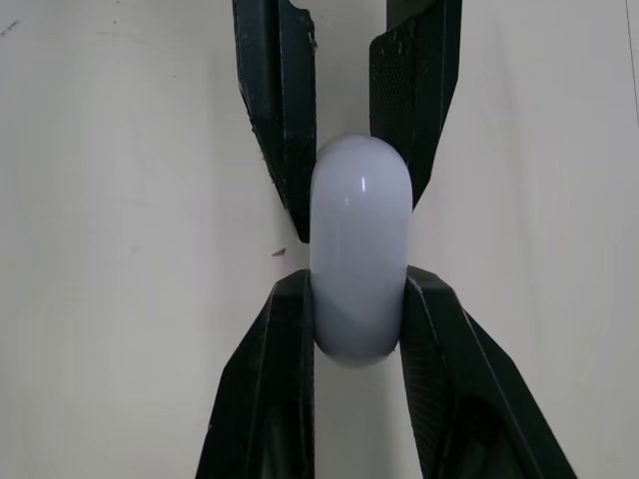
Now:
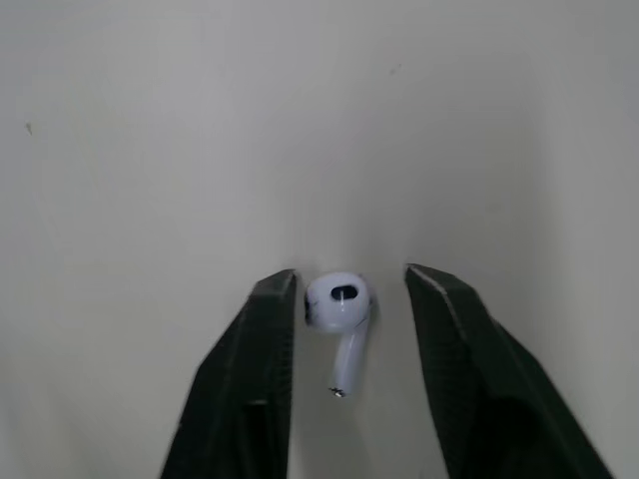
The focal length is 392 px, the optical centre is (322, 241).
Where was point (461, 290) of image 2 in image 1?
on the gripper
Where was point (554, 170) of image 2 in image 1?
out of view
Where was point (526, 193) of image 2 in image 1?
out of view
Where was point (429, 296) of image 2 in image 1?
on the gripper
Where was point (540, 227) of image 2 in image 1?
out of view
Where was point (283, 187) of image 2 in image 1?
out of view
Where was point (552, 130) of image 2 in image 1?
out of view
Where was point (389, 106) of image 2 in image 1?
out of view
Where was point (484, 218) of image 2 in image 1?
out of view
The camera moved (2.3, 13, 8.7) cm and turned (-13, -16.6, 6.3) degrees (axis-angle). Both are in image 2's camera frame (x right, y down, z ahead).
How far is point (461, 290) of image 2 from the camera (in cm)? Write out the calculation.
Same point in image 1: it moves with the camera, so can't triangulate
Estimated depth ≈ 7.6 cm
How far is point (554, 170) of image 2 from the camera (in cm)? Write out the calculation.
Same point in image 1: out of view, so can't triangulate
Estimated depth ≈ 10.4 cm
